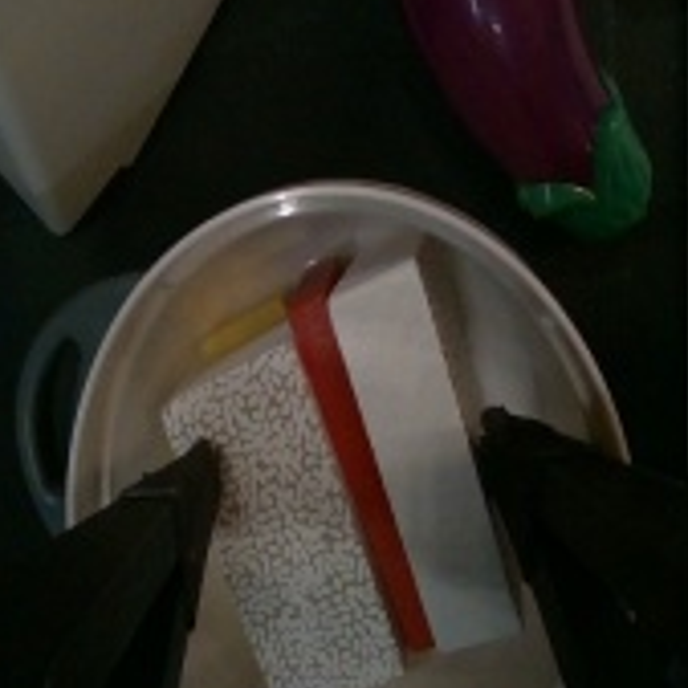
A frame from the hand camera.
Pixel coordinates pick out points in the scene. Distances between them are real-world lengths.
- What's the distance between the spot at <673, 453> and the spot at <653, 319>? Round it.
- 0.03 m.
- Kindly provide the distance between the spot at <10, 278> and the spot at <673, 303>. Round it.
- 0.17 m.
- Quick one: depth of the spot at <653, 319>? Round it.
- 0.16 m.
